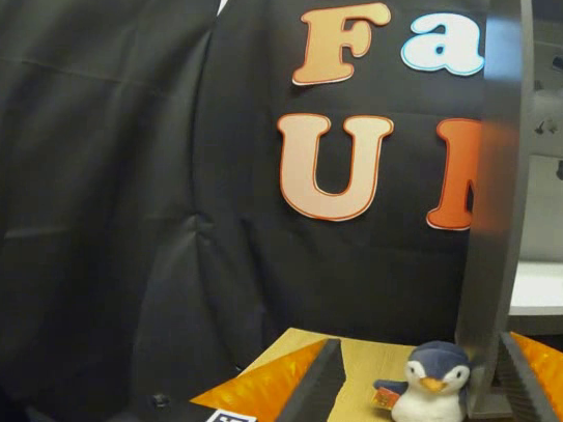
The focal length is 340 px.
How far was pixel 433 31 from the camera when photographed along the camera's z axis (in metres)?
0.715

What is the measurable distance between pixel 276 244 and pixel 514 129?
0.720m

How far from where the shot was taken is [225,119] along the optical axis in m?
0.948

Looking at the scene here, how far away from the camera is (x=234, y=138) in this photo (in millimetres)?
950

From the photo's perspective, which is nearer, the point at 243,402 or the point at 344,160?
the point at 243,402

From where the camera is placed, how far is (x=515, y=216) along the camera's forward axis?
0.940ft

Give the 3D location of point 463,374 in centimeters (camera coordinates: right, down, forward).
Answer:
(23.4, 28.1, 37.5)

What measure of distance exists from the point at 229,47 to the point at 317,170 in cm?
54.9

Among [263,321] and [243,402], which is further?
[263,321]

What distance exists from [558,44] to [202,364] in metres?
1.357

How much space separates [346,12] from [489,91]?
56.0cm

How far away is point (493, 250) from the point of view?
0.375 metres

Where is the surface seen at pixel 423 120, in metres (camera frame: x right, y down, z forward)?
(0.338, -0.255, 0.730)

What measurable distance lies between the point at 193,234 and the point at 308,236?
0.344 m

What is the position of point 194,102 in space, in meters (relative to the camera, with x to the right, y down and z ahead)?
(-0.296, -0.361, 0.966)

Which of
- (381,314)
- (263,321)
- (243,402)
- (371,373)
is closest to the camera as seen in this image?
(243,402)

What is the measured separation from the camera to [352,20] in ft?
2.649

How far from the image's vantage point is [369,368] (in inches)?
26.57

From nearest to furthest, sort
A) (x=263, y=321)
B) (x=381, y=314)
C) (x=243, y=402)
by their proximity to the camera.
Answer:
(x=243, y=402) → (x=381, y=314) → (x=263, y=321)

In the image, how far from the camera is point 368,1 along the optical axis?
785 millimetres

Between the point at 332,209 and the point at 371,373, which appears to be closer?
the point at 371,373

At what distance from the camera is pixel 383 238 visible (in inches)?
30.79

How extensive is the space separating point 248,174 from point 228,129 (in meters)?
0.162
